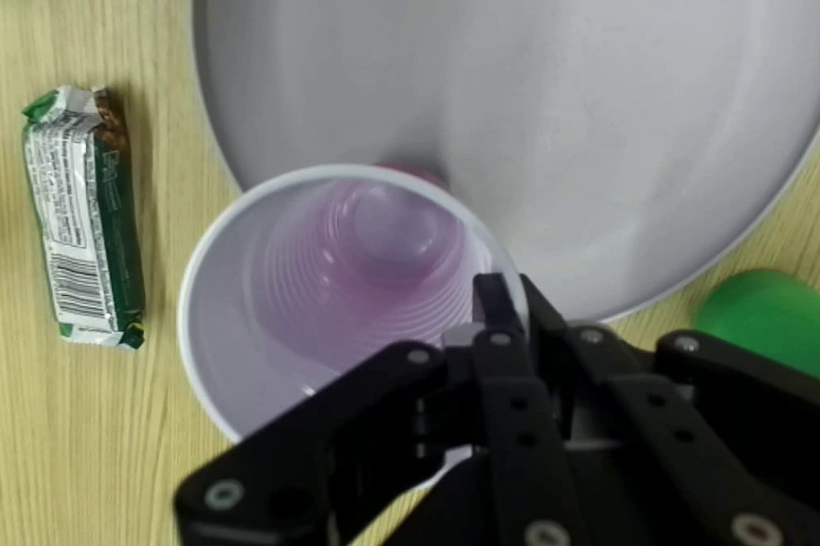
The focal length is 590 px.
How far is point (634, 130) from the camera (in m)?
0.261
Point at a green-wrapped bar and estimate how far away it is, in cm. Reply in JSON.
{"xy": [86, 215], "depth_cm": 26.4}
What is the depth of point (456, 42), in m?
0.253
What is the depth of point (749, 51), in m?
0.245
